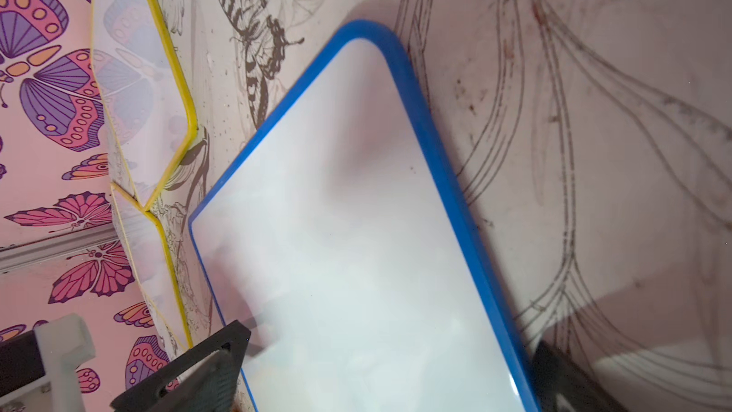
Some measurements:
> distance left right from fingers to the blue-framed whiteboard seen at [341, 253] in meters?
It comes to 0.021 meters to the left.
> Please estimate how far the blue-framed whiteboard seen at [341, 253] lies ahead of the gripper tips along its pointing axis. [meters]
0.057 meters ahead.
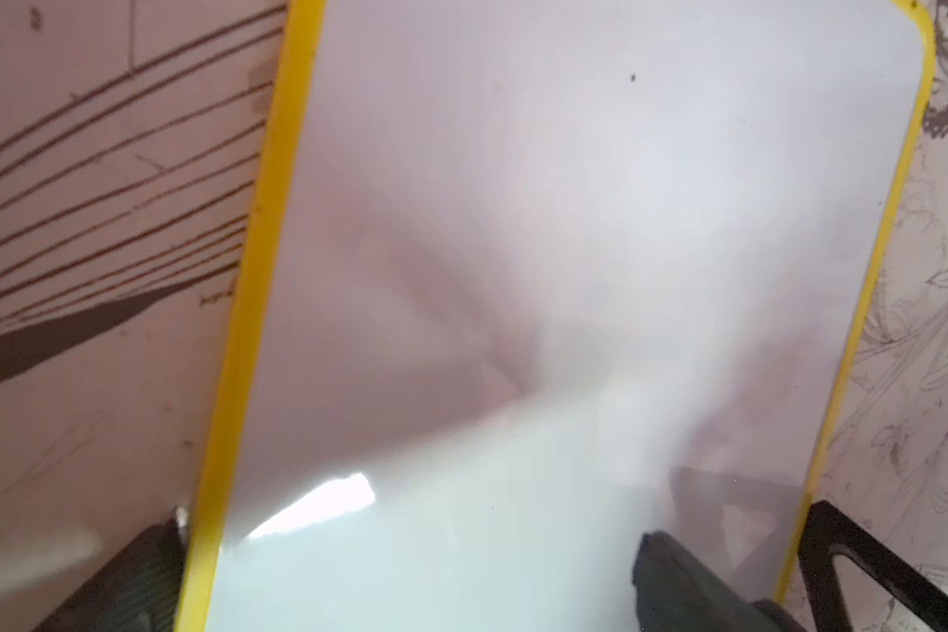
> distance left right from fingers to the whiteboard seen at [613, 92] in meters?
It comes to 0.046 meters to the right.
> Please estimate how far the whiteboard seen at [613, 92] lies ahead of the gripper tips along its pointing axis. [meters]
0.058 meters ahead.
